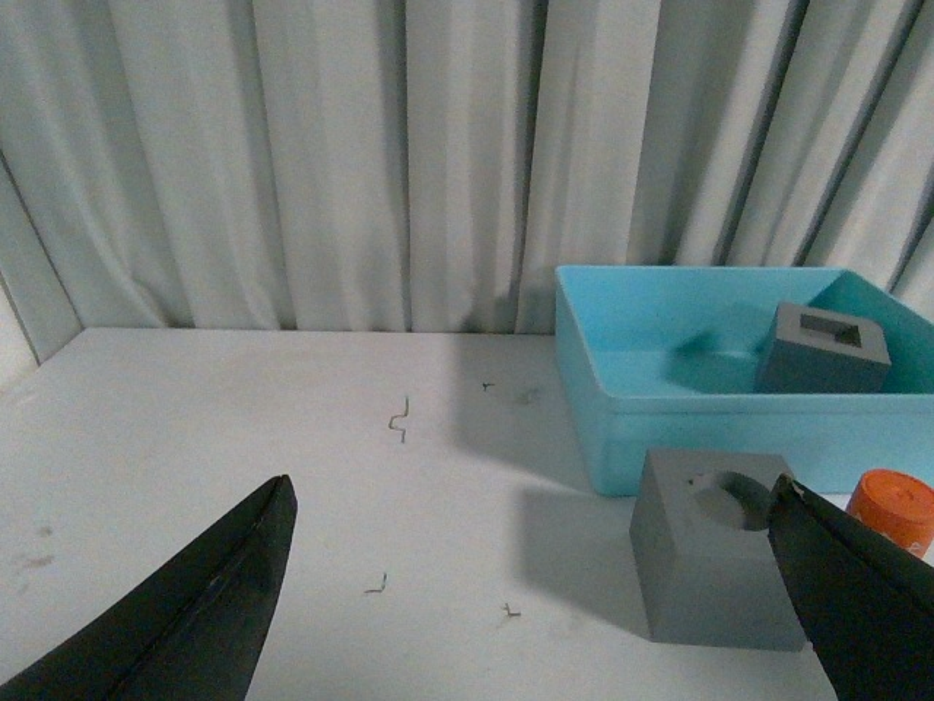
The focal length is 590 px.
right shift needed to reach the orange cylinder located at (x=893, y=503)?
Yes.
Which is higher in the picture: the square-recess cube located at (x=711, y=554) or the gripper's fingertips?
The gripper's fingertips.
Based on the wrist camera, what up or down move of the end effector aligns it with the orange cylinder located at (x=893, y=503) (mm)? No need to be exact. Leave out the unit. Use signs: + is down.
+179
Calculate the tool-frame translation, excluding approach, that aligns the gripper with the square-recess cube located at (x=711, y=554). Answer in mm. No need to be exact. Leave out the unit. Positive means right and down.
[+123, +178]
